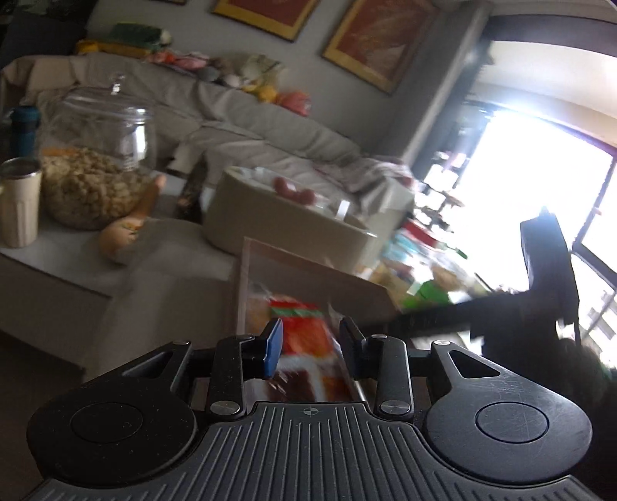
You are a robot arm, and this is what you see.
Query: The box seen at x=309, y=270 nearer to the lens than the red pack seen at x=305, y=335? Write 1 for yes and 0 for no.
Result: 0
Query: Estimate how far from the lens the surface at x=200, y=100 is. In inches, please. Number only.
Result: 64.2
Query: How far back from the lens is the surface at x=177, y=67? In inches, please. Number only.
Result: 58.8
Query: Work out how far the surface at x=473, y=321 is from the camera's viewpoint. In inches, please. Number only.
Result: 6.4
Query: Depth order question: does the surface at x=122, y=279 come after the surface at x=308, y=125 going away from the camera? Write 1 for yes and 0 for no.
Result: 0
